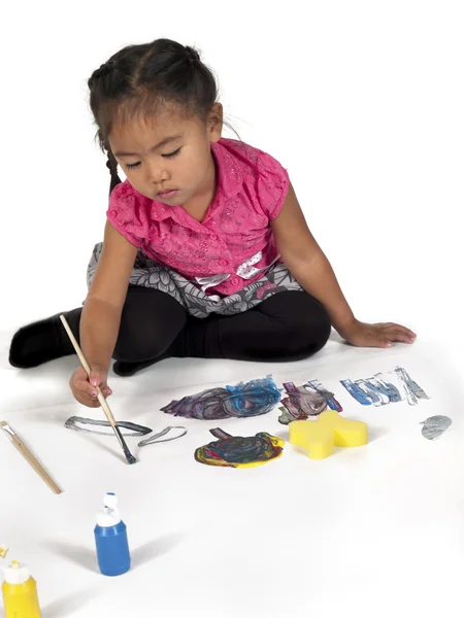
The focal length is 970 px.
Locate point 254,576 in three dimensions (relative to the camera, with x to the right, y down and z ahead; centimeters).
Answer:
(3, 38, 139)

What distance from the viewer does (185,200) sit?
6.33ft

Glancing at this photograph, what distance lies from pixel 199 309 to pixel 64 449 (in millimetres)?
545

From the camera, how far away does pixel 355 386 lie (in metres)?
2.03

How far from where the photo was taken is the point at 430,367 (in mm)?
2092

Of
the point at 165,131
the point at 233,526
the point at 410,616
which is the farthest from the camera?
the point at 165,131

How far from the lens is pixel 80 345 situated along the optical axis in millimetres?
2088

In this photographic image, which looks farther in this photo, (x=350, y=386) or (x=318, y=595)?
(x=350, y=386)

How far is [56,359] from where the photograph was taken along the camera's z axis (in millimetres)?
2264

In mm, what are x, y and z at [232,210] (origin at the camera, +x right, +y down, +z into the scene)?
(1, -216, 2117)

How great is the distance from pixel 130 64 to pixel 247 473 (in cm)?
79

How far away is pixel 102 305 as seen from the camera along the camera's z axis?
2041 mm

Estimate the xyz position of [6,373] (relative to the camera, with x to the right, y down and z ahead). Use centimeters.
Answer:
(-52, 15, 222)

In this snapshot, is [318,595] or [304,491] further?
[304,491]

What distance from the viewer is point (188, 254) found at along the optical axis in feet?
7.02

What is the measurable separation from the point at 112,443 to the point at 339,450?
1.42ft

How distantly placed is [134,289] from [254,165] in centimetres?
39

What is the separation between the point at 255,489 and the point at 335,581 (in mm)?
301

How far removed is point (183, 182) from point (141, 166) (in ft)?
0.29

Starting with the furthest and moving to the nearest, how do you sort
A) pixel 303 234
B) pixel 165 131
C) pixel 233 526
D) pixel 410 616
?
pixel 303 234 > pixel 165 131 > pixel 233 526 > pixel 410 616

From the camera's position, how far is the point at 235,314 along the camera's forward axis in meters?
2.26

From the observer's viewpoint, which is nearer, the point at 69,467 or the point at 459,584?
the point at 459,584

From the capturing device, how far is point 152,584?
4.52 ft
